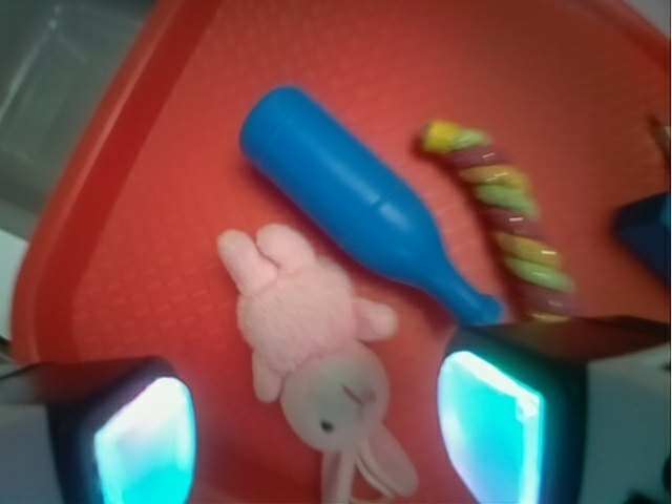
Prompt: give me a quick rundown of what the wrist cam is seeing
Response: A red tray holds a pink plush bunny, a blue bottle-shaped object and a twisted multicolored stick. A dark blue object is partly visible at the right edge. The gripper's two fingers show at the bottom corners, with bright cyan-white patches on them.

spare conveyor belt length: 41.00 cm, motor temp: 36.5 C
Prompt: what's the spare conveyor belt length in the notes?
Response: 41.00 cm

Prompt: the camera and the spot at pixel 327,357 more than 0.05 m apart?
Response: Yes.

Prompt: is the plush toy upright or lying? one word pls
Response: Lying

